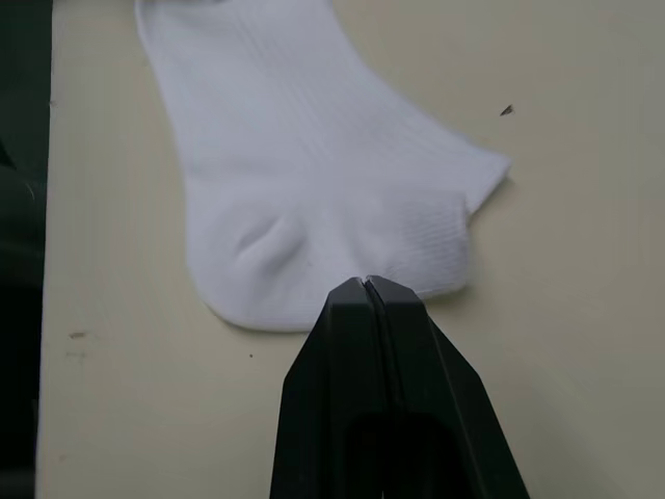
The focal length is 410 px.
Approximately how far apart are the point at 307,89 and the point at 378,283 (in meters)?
0.089

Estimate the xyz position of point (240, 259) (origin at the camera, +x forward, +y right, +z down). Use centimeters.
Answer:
(11.0, -2.5, 0.3)

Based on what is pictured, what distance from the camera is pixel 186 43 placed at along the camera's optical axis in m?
0.173

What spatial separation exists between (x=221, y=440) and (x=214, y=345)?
0.023 meters

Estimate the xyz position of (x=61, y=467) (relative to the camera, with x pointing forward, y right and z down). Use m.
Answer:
(0.090, -0.060, 0.049)

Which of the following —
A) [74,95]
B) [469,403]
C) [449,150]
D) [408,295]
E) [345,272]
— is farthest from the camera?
[74,95]

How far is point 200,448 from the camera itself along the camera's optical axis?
0.294 ft

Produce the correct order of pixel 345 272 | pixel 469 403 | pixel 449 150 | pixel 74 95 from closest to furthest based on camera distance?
pixel 469 403 → pixel 345 272 → pixel 449 150 → pixel 74 95

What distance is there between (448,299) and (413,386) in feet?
0.159

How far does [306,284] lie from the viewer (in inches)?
4.28

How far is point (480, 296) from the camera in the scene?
4.11 inches

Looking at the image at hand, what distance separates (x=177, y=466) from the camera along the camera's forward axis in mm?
88

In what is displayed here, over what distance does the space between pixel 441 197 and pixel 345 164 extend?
0.033 meters

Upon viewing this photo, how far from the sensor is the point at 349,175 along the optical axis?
0.127 metres

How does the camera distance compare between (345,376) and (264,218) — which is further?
(264,218)

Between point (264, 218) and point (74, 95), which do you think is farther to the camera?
point (74, 95)

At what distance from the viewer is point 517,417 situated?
0.089 metres

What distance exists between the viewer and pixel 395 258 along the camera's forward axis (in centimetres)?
10.7

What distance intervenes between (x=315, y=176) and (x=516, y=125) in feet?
0.234

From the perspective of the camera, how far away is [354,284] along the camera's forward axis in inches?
3.87

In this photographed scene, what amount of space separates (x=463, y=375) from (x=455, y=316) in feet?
0.128

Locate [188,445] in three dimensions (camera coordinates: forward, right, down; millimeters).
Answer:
(90, -32, 44)

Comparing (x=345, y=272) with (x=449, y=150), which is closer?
(x=345, y=272)
